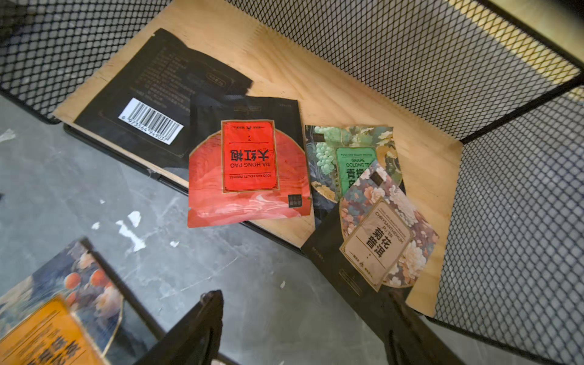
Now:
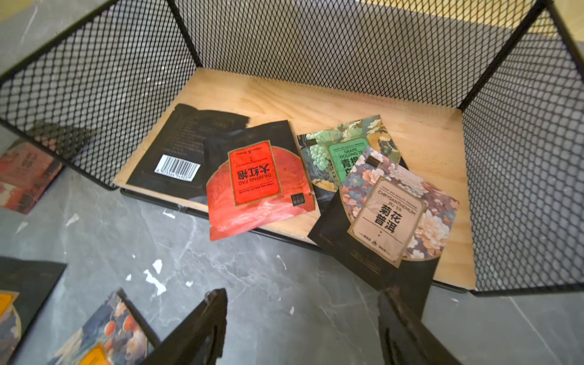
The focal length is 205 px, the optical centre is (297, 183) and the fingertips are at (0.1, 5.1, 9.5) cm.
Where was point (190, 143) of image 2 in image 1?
[173, 93]
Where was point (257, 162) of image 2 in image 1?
[256, 145]
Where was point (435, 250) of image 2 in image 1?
[410, 279]
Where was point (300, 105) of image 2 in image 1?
[314, 85]
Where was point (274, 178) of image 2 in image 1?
[273, 169]
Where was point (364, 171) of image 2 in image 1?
[367, 187]
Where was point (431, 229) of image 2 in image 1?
[412, 259]
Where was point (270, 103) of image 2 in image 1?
[280, 70]
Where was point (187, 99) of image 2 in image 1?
[173, 26]
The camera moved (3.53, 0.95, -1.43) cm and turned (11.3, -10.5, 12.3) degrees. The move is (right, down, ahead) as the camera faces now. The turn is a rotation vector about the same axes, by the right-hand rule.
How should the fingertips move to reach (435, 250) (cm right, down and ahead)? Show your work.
In image 1: (410, 279)
Lens distortion: small
With the camera's turn undone = (410, 279) rotated by (-11.3, 10.5, -12.3) degrees = (513, 314)
Disparity in x = 513 - 435 = 78 px
Pixels from centre = 513 - 297 = 216 px
Depth = (focal length * move right - pixels from centre * move ahead) / disparity = (205 * 3.53 - 216 * (-1.43)) / 78 = (723.65 - (-308.88)) / 78 = 1032.53 / 78 = 13.2 cm
Right of the camera ≈ 8.8 cm
Down from the camera ≈ 4.0 cm
Offset = (right, down, depth) - fingertips = (8.8, 4.0, 13.2) - (0.1, 5.1, 9.5) = (8.7, -1.1, 3.7) cm
Between the fingers? no
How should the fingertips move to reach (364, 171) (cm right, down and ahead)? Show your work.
In image 1: (367, 187)
Lens distortion: small
With the camera's turn undone = (367, 187) rotated by (-11.3, 10.5, -12.3) degrees = (417, 209)
Disparity in x = 417 - 364 = 53 px
Pixels from centre = 417 - 297 = 120 px
Depth = (focal length * move right - pixels from centre * move ahead) / disparity = (205 * 3.53 - 120 * (-1.43)) / 53 = (723.65 - (-171.6)) / 53 = 895.25 / 53 = 16.9 cm
Right of the camera = (x - centre x) * depth / focal length = (364 - 297) * 16.9 / 205 = 5.5 cm
Down from the camera = (y - centre y) * depth / focal length = (171 - 183) * 16.9 / 205 = -1.0 cm
Offset = (right, down, depth) - fingertips = (5.5, -1.0, 16.9) - (0.1, 5.1, 9.5) = (5.4, -6.1, 7.4) cm
Between the fingers? no
